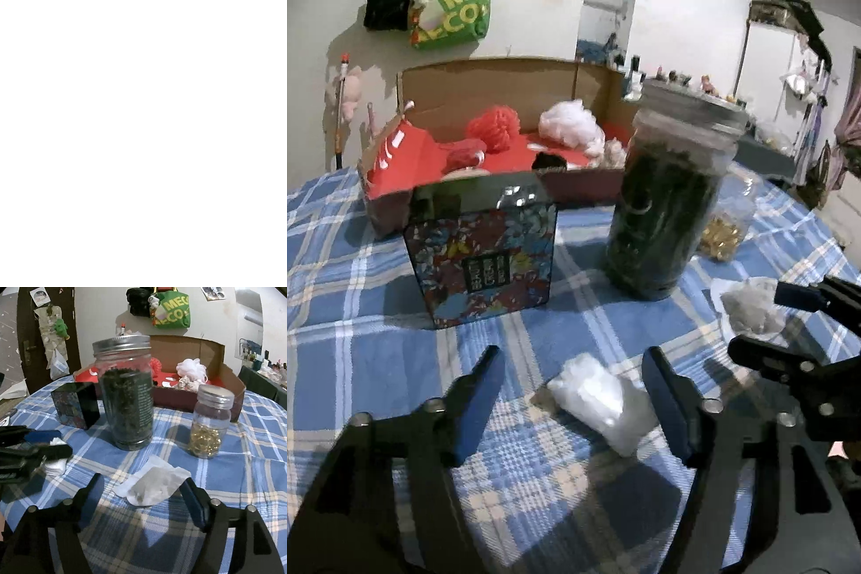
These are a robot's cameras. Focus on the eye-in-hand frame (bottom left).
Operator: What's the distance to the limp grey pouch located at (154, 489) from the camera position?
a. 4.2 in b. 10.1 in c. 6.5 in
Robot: a.
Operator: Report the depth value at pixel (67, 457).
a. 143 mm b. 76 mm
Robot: a.
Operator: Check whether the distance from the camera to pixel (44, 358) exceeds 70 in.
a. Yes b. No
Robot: b.
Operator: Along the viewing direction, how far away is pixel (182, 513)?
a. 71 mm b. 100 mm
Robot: b.
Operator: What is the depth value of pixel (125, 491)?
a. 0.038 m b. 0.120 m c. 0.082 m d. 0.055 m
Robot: b.
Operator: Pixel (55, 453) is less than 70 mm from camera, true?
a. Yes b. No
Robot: b.
